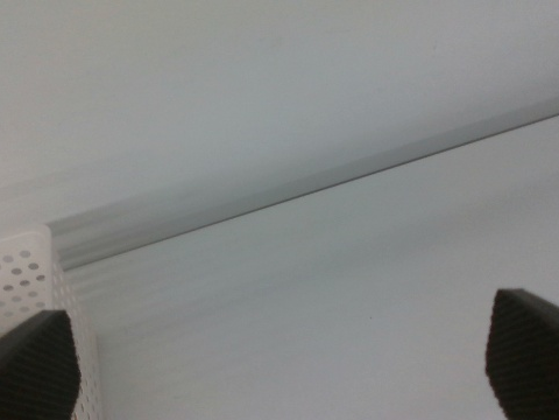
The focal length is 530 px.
Q: what is the distance from camera to the spot at (323,145) minus the distance to the perforated basket wall at (4,280)
a. 193 mm
b. 358 mm
A: a. 193 mm
Q: Compare the spot at (355,42) with the spot at (78,56): which one is closer to the camera?
a. the spot at (78,56)
b. the spot at (355,42)
A: a. the spot at (78,56)
Q: In this picture, how far from the camera is the spot at (391,132)?
a. 673 mm
b. 1388 mm
A: a. 673 mm
Q: How far does the spot at (211,249) lie from the point of view of this shot?
a. 2869 mm
b. 270 mm
c. 594 mm
d. 1305 mm
A: c. 594 mm
Q: For the log: distance between the perforated basket wall at (4,280) and the spot at (422,27)?
a. 230 mm
b. 108 mm
c. 491 mm
A: c. 491 mm
Q: How far would I have to move to get from the spot at (391,132) to the spot at (78,56) in a straight line?
a. 726 mm
b. 381 mm
A: b. 381 mm
Q: Is the spot at (422,27) at less than 900 mm from the camera?
a. No
b. Yes
A: b. Yes
Q: What's the depth to the spot at (447,112)?
a. 679 mm
b. 1147 mm
c. 402 mm
A: a. 679 mm
